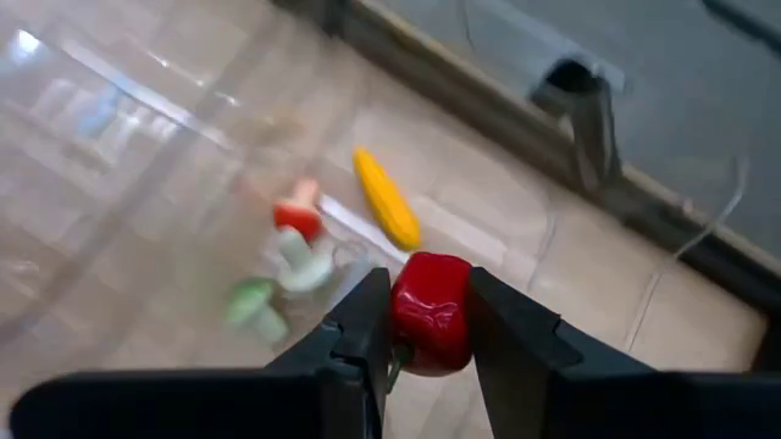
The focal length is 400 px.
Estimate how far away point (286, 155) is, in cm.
23.8
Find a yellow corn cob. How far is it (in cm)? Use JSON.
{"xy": [394, 215], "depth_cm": 21.9}
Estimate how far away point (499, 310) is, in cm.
7.9
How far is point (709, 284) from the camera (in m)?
0.246
